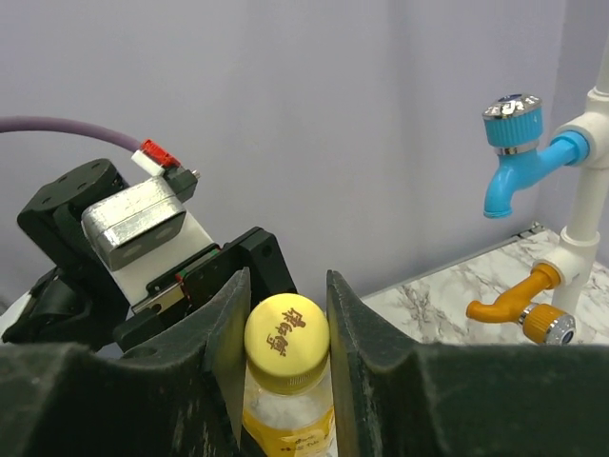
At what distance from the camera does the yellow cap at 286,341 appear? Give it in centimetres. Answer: 11.8
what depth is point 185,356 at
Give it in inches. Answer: 2.8
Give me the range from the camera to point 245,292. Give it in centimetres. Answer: 12.9
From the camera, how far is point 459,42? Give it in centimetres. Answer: 58.0
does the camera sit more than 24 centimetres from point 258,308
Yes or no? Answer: no
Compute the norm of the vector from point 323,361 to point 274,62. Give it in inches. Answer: 19.4
